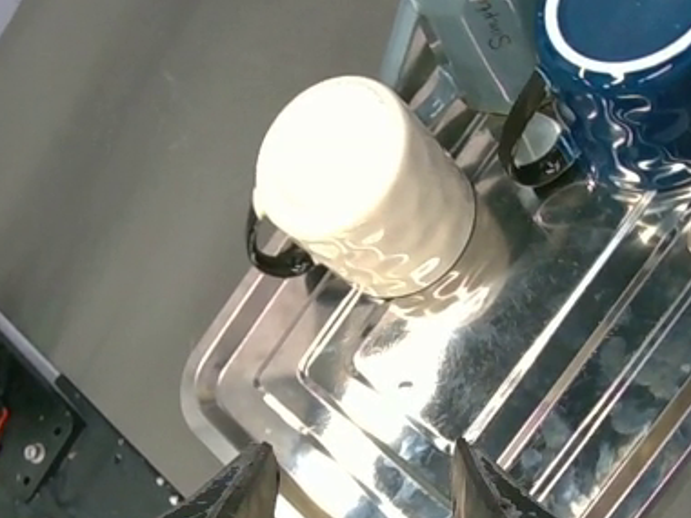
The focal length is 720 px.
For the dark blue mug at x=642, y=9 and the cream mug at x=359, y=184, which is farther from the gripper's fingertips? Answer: dark blue mug
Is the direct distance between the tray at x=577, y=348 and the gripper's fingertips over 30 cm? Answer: no
